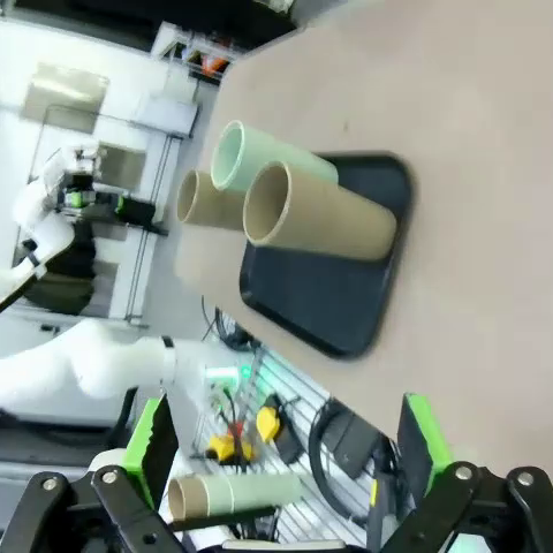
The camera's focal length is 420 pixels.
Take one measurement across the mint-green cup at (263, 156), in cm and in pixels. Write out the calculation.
Physical size ≈ 14.3 cm
Opposite edges: (213, 156), (318, 156)
Size in the image = 318 − 213 = 105 px
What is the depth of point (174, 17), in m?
1.95
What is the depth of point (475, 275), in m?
0.37
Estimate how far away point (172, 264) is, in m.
3.78
